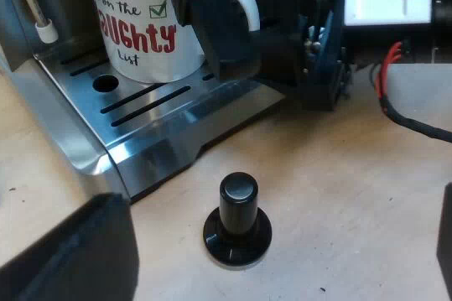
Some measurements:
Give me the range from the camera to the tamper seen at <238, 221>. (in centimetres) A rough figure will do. 34 cm
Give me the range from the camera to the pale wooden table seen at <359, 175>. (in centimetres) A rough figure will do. 42 cm
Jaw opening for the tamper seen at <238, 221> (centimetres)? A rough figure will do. 5 cm
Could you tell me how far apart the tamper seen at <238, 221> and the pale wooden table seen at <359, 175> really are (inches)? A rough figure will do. 5 in
